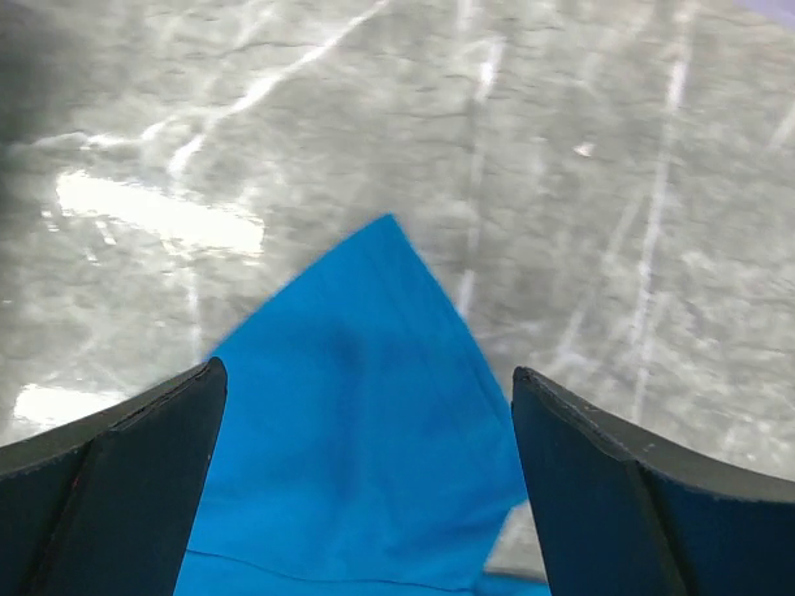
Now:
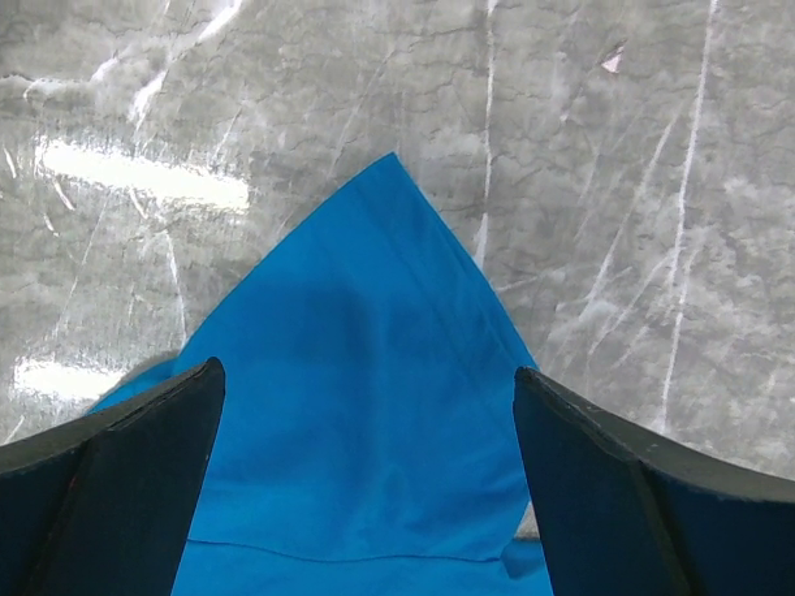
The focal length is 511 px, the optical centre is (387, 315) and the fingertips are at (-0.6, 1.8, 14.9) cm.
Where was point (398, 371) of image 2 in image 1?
[385, 404]
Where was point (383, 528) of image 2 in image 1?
[362, 553]
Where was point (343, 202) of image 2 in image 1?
[346, 251]
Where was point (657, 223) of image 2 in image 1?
[623, 286]
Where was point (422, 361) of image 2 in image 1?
[407, 396]
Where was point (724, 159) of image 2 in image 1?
[683, 235]
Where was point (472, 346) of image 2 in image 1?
[453, 386]
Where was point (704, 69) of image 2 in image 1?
[665, 158]
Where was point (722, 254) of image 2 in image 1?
[682, 318]
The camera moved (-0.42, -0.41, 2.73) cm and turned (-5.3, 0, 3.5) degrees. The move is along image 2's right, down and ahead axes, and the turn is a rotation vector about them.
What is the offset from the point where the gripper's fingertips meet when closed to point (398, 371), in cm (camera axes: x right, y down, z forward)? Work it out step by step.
Same point in image 1: (385, 404)
Lens distortion: small
Corrected for the turn = (385, 404) rotated by (5.3, 0, -3.5) degrees = (389, 356)
Shift in y = 356 - 371 = -15 px
Pixels from centre = 356 - 315 = 41 px
Depth = (focal length · move down - pixels from centre · move ahead) / shift = (511 · (-0.41) - 41 · 2.73) / (-15) = (-209.51 - 111.93) / (-15) = -321.44 / (-15) = 21.4 cm
Right of the camera = (x - centre x) · depth / focal length = (398 - 387) · 21.4 / 511 = 0.5 cm
Down from the camera = (y - centre y) · depth / focal length = (371 - 315) · 21.4 / 511 = 2.3 cm
From the fingertips = (right, down, depth) - fingertips = (0.5, 2.3, 21.4) - (-0.6, 1.8, 14.9) = (1.1, 0.5, 6.5) cm
Is that point where the fingertips would close? no
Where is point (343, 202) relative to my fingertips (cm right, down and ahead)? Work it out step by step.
Same point in image 1: (346, 251)
Lens distortion: small
Corrected for the turn = (346, 251) rotated by (5.3, 0, -3.5) degrees = (340, 205)
Shift in x = 340 - 343 = -3 px, too small to triangulate
Depth ≈ 20.5 cm
Right of the camera = (x - centre x) · depth / focal length = (343 - 387) · 20.5 / 511 = -1.8 cm
Down from the camera = (y - centre y) · depth / focal length = (202 - 315) · 20.5 / 511 = -4.5 cm
From the fingertips = (right, down, depth) - fingertips = (-1.8, -4.5, 20.5) - (-0.6, 1.8, 14.9) = (-1.2, -6.3, 5.6) cm
Is that point where the fingertips would close? no
